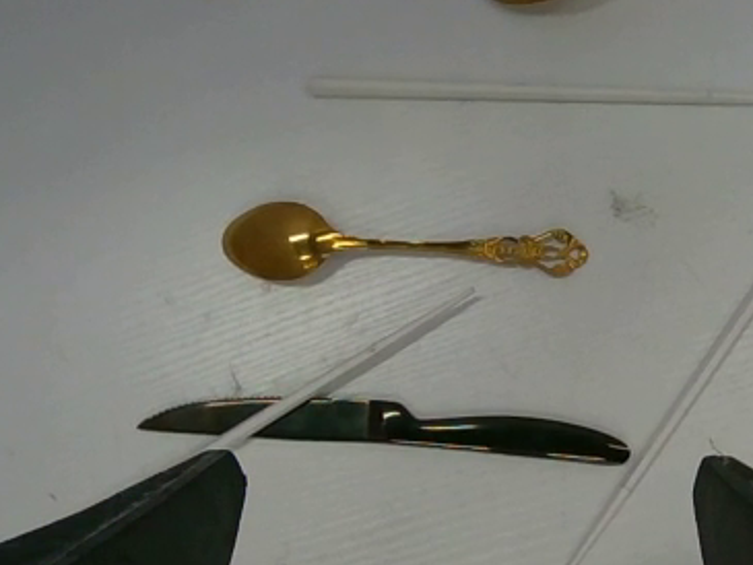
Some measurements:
How far in front of the end effector tip, along its axis, is the black-handled knife at pixel (465, 431)? No need to be exact.
127 millimeters forward.
Give me the side offset to the black-handled knife at pixel (465, 431), measured from the fingertips. No need to be exact.
Looks like 8 millimeters left.
